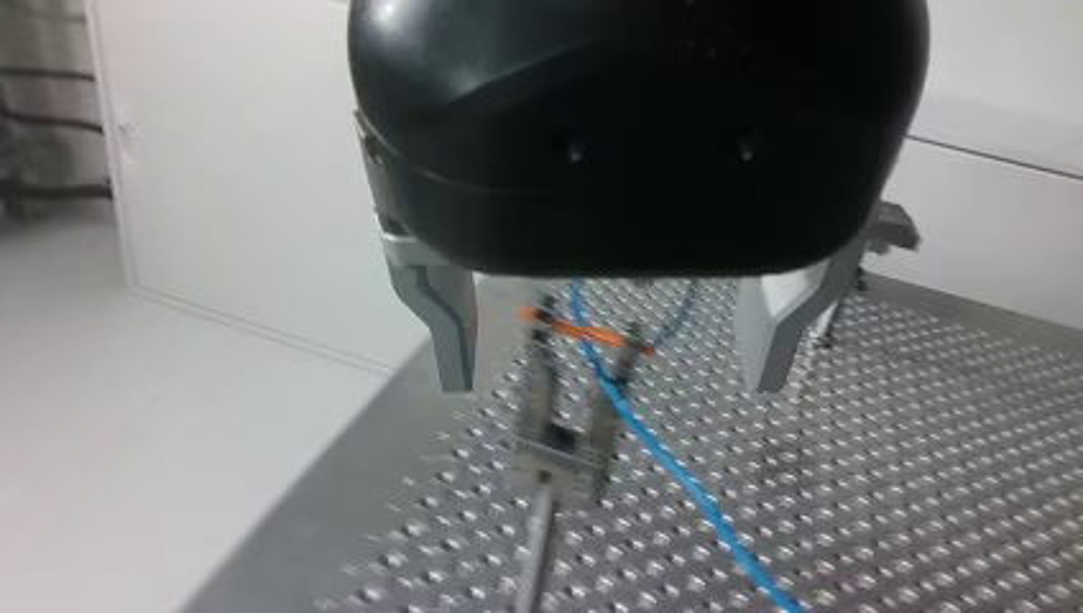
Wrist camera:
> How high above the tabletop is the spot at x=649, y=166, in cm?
~25.2 centimeters
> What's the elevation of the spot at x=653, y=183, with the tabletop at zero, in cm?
~25.0 centimeters
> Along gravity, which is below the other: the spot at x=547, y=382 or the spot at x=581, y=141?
the spot at x=547, y=382
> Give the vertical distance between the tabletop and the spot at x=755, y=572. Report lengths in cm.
~0.0 centimeters
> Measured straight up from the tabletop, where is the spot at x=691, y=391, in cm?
~0.0 centimeters
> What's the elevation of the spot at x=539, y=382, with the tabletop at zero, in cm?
~14.4 centimeters
